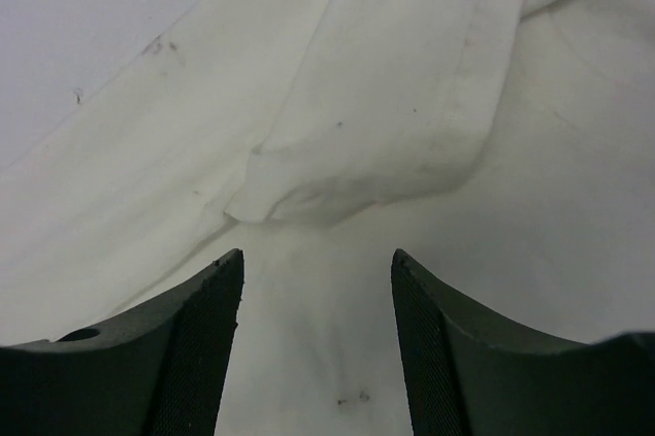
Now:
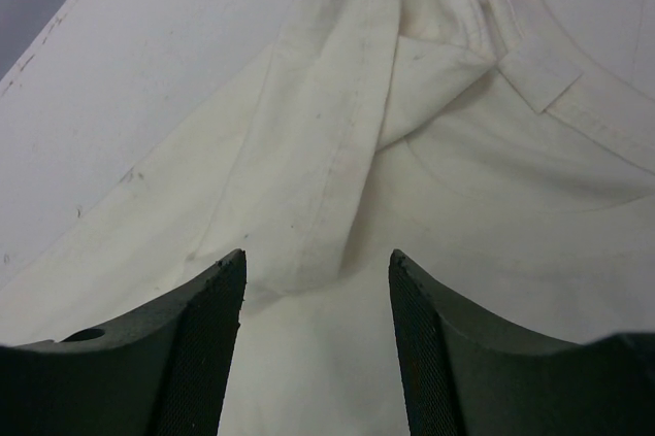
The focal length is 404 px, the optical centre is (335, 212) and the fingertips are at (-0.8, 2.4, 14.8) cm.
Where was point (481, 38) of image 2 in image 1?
out of view
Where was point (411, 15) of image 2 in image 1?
out of view
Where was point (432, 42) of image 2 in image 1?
out of view
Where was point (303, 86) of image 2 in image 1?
out of view
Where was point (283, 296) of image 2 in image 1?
[374, 204]
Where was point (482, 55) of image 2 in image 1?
out of view
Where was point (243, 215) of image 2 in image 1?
[332, 97]
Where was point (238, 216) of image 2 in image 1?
[324, 99]
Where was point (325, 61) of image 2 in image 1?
out of view
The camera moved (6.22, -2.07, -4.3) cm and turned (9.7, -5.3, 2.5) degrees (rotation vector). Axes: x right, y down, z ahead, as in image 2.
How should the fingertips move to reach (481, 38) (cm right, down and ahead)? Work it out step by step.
Match in image 1: out of view, so can't triangulate
Depth by eye ≈ 18.1 cm
Right of the camera = (x - centre x) * depth / focal length = (481 - 335) * 18.1 / 404 = 6.5 cm
Down from the camera = (y - centre y) * depth / focal length = (38 - 212) * 18.1 / 404 = -7.8 cm
Offset = (right, down, depth) - fingertips = (6.5, -7.8, 18.1) - (-0.8, 2.4, 14.8) = (7.3, -10.2, 3.3) cm
Between the fingers? no
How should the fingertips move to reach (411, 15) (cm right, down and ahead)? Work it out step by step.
Match in image 1: out of view, so can't triangulate
Depth by eye ≈ 20.3 cm
Right of the camera = (x - centre x) * depth / focal length = (411 - 335) * 20.3 / 404 = 3.8 cm
Down from the camera = (y - centre y) * depth / focal length = (15 - 212) * 20.3 / 404 = -9.9 cm
Offset = (right, down, depth) - fingertips = (3.8, -9.9, 20.3) - (-0.8, 2.4, 14.8) = (4.6, -12.3, 5.5) cm
Between the fingers? no
